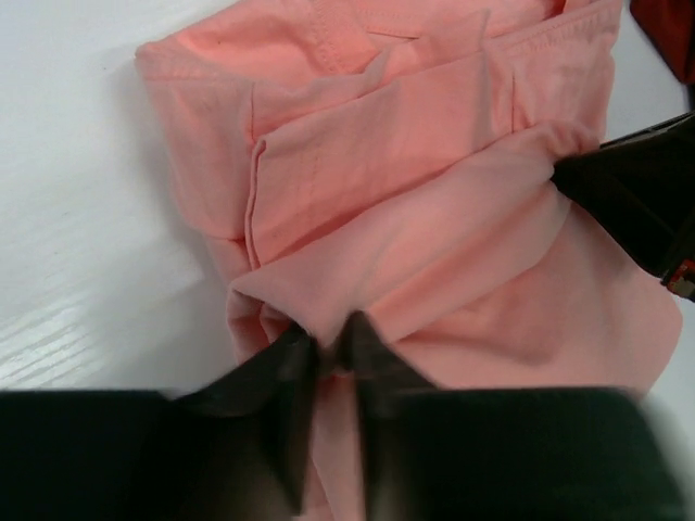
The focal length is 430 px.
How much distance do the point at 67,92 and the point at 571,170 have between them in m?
0.213

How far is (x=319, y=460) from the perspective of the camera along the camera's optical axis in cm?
14.0

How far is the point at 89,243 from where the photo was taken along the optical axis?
147 millimetres

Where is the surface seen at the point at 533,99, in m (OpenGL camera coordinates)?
(0.091, 0.083, -0.210)

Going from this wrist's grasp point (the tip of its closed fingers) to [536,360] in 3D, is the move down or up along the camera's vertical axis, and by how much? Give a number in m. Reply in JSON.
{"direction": "down", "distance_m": 0.027}

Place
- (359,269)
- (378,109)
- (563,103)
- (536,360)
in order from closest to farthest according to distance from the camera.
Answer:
(359,269) → (378,109) → (536,360) → (563,103)

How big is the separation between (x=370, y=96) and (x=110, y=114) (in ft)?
0.316

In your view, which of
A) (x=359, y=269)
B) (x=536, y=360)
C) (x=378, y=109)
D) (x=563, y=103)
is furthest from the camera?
(x=563, y=103)

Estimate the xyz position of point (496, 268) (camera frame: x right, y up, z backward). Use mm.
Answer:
(63, -1, -184)

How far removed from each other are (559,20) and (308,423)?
23.7 cm

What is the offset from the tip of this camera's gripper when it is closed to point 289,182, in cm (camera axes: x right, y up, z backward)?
(-1.6, 4.6, -0.1)

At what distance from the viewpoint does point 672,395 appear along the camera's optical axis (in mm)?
312

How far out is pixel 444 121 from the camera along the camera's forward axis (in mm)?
186

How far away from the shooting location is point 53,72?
14.3 centimetres

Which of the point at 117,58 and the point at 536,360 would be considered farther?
the point at 536,360

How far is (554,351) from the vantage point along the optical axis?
20.0cm

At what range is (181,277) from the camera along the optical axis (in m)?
0.161

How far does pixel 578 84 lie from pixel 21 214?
262 mm

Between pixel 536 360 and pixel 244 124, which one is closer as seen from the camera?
pixel 244 124

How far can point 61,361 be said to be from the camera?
0.143 meters

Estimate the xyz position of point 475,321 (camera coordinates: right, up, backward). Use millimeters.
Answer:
(54, -24, -183)

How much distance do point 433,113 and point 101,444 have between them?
7.10 inches

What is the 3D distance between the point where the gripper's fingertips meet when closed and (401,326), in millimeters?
26

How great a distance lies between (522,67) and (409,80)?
0.071 metres

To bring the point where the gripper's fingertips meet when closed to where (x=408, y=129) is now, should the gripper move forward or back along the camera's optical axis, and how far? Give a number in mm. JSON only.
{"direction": "forward", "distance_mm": 27}

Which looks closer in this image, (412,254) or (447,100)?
(412,254)

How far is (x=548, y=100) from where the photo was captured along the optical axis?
0.709 ft
